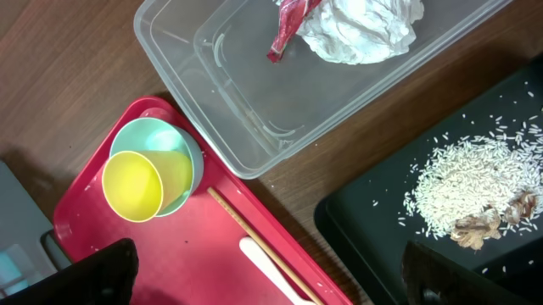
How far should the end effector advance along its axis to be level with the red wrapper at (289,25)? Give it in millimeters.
244 millimeters
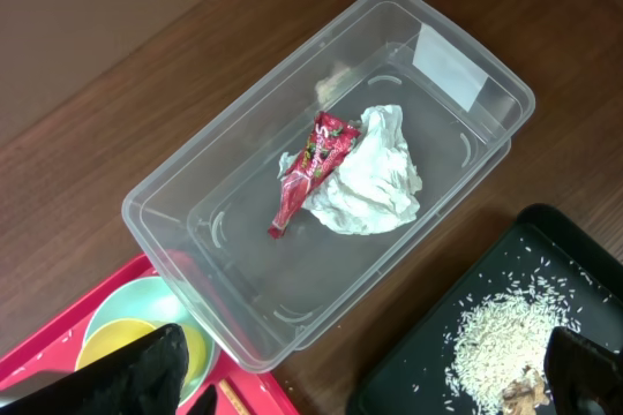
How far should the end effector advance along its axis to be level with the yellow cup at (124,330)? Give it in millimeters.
179 millimeters
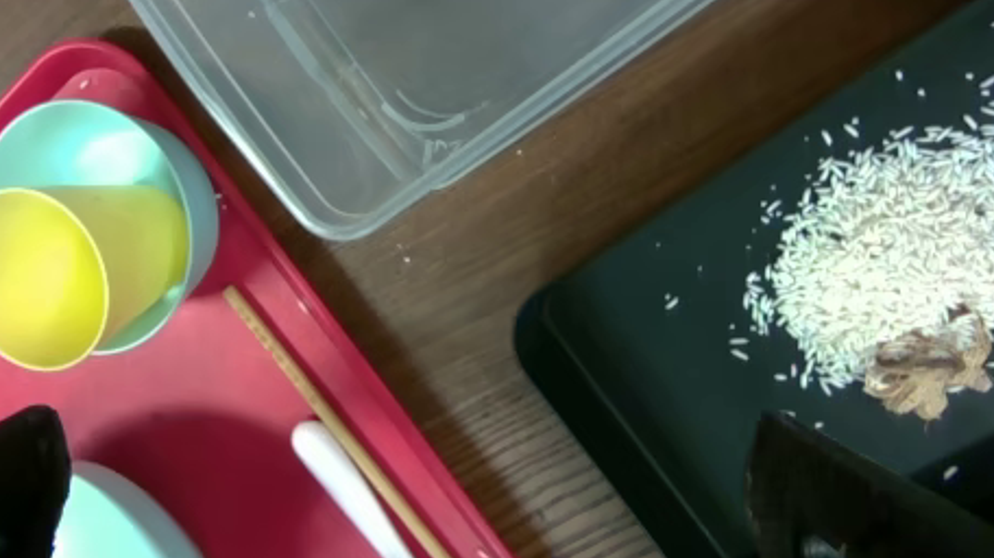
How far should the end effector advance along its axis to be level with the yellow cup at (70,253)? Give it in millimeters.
193 millimeters
